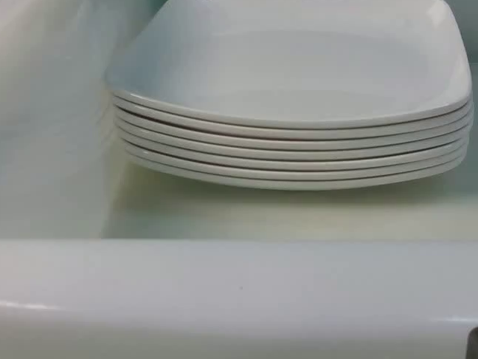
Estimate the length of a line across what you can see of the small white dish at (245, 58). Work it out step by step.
Physical size ≈ 22.5 cm
Edge pixels: (124, 54), (467, 64)
Size in the image = sqrt((467 - 124)^2 + (64 - 54)^2) = 343 px
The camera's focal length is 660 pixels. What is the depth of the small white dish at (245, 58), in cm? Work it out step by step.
Distance = focal length * physical size / size in the image = 660 * 22.5 / 343 = 43.3 cm
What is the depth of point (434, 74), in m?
0.439
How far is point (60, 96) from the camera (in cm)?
35.1
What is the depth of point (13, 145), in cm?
29.8
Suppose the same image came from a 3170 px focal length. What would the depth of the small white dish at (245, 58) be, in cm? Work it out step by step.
Distance = focal length * physical size / size in the image = 3170 * 22.5 / 343 = 207.9 cm
